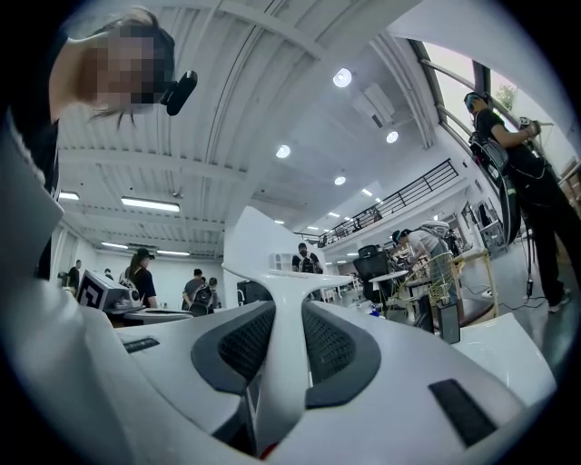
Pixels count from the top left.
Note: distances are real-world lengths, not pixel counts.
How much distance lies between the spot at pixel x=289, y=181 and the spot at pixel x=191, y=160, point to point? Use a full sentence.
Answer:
The vector from the spot at pixel x=289, y=181 to the spot at pixel x=191, y=160 has a length of 5.19 m.
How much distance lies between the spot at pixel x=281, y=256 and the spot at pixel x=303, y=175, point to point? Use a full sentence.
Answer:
The vector from the spot at pixel x=281, y=256 to the spot at pixel x=303, y=175 has a length of 4.07 m.
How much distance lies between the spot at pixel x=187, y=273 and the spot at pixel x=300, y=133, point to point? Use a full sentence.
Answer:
The vector from the spot at pixel x=187, y=273 to the spot at pixel x=300, y=133 has a length of 6.60 m.
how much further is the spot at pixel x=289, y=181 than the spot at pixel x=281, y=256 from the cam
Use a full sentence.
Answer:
The extra depth of the spot at pixel x=289, y=181 over the spot at pixel x=281, y=256 is 2.22 m.
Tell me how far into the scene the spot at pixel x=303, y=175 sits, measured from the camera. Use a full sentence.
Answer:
From the viewpoint of this photo, the spot at pixel x=303, y=175 is 6.21 m away.
